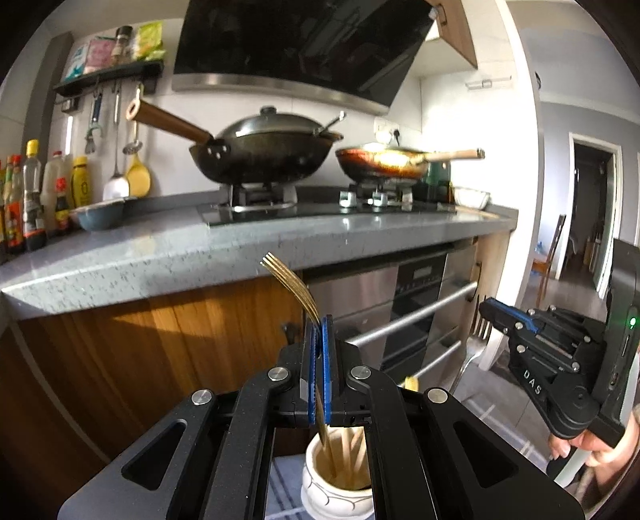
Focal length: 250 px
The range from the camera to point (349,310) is 42 centimetres.
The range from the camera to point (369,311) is 45 centimetres.
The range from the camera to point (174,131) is 29 centimetres.
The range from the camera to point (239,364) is 33 centimetres.
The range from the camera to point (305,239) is 30 centimetres.
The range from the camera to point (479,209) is 89 centimetres.
